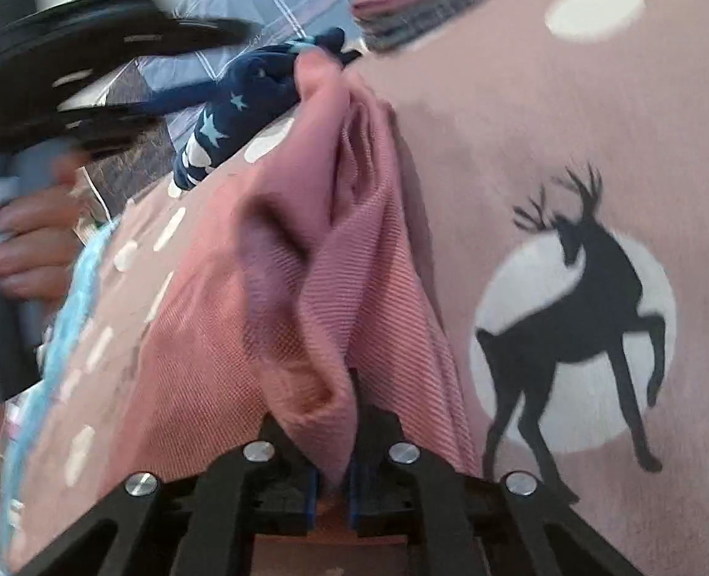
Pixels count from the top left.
(1) Depth to the point at x=176, y=74, please. Answer in cm. Roughly is fine.
Solution: 99
(2) So which is further, the point at x=311, y=449 or the point at x=270, y=70?
Solution: point at x=270, y=70
(3) Depth of the point at x=247, y=85 from the viewer? Answer in cm. Roughly is fine.
Solution: 38
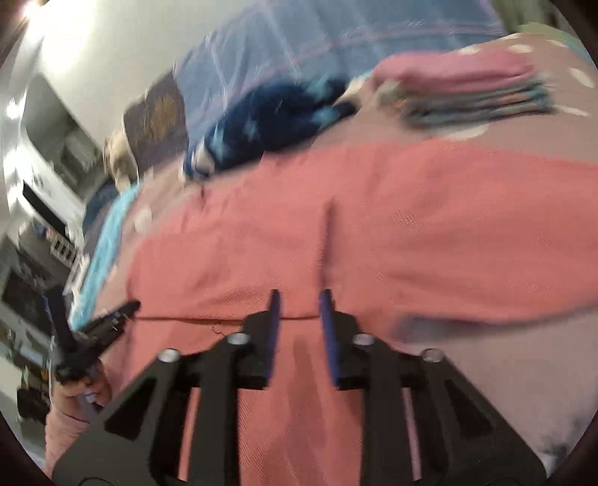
(4) Depth to the point at x=354, y=107, please. Answer in cm. Roughly is fine.
Solution: 32
(5) So which is further, the point at x=145, y=273 or the point at x=465, y=244?
Solution: point at x=145, y=273
(6) Depth of the point at x=115, y=295 from the viewer? Answer in cm. Roughly is fine.
Solution: 35
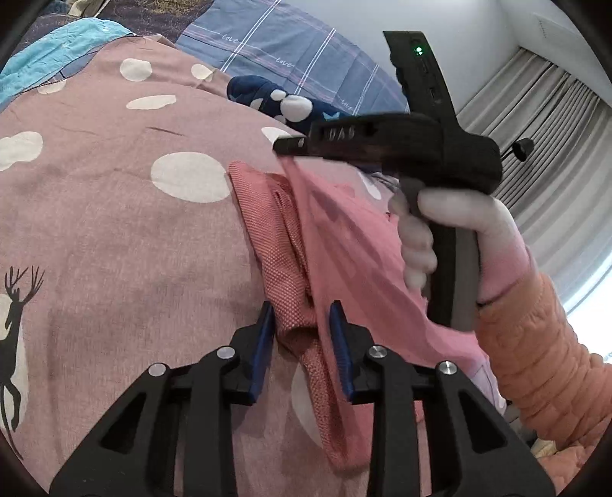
(7) Depth to the point at x=272, y=388, please. Answer in cm. Roughly is fine.
Solution: 10
(8) So which is further, the point at x=196, y=63 or the point at x=303, y=377?
Solution: point at x=196, y=63
(9) Depth of the point at x=246, y=122 from the viewer? Answer in cm. Roughly is fine.
Solution: 29
